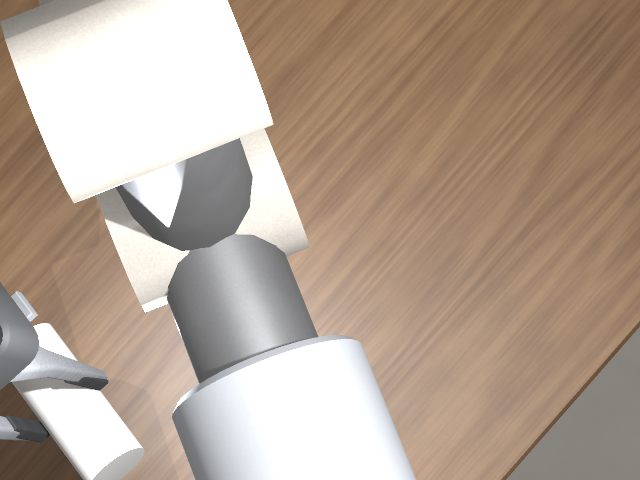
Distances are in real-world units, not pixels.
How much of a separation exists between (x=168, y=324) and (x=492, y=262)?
0.556 feet

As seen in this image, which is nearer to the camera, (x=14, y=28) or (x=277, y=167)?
(x=14, y=28)

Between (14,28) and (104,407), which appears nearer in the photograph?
(14,28)

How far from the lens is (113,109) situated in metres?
0.696

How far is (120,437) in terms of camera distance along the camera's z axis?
106.8cm

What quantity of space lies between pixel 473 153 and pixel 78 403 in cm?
26.4

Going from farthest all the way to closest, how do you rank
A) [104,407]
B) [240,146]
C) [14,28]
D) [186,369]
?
[186,369]
[104,407]
[240,146]
[14,28]

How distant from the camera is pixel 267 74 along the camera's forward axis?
47.87 inches

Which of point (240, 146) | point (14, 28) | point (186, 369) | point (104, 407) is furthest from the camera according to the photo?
point (186, 369)

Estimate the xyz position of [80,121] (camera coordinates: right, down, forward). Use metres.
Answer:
(-0.071, -0.035, 0.695)

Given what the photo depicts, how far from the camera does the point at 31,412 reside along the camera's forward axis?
3.933ft

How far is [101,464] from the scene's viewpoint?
1062 millimetres

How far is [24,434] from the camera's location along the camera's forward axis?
1.066 meters

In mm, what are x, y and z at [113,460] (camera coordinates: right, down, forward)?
(-94, 100, 1062)

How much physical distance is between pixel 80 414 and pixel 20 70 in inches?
15.66

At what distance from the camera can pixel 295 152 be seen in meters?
1.212

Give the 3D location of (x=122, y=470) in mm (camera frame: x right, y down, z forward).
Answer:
(-91, 106, 1082)

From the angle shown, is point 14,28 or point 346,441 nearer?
point 14,28

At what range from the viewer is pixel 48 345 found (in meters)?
1.085

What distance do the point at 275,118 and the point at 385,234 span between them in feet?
0.272

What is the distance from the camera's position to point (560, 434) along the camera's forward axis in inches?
80.07

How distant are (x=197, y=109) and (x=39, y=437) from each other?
412mm

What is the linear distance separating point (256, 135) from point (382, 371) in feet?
1.204
